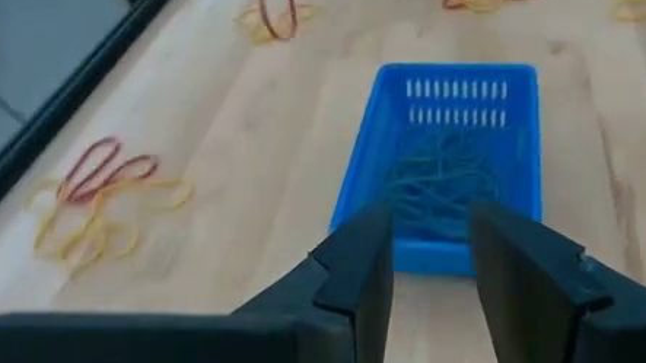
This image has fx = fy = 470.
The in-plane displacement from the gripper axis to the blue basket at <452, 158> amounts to 37 mm right and 75 mm down.
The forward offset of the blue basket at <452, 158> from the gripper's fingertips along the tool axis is 227 mm.
